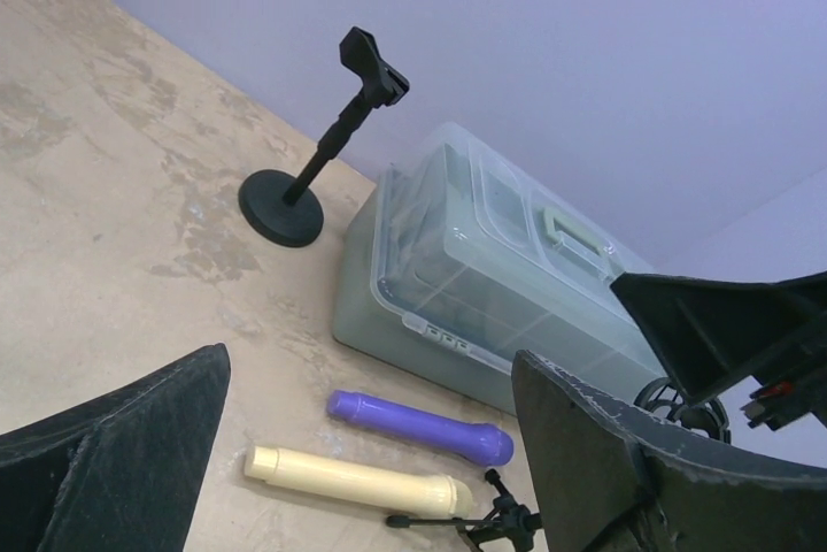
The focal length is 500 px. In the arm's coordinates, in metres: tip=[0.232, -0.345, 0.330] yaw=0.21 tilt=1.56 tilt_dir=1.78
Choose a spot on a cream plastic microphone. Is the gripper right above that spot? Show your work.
Cream plastic microphone: pixel (422, 495)
Going straight down, the gripper lands: below the picture
Gap right in the picture: about 0.249 m
Gap up in the picture: about 0.079 m
Picture right, in the arm's axes = (cos(yaw), sin(yaw)) = (cos(0.21), sin(0.21)) = (0.978, 0.208)
Picture up, in the arm's axes = (-sin(yaw), cos(yaw)) = (-0.208, 0.978)
Move = gap right * picture right + gap up * picture up = 0.249 * (0.978, 0.208) + 0.079 * (-0.208, 0.978) = (0.227, 0.129) m
New position = tip + move = (0.232, -0.345) + (0.227, 0.129) = (0.459, -0.216) m
Distance to move = sqrt(0.227^2 + 0.129^2) = 0.261 m
Lined up (within 0.02 m)? 0.261 >= 0.02, so no
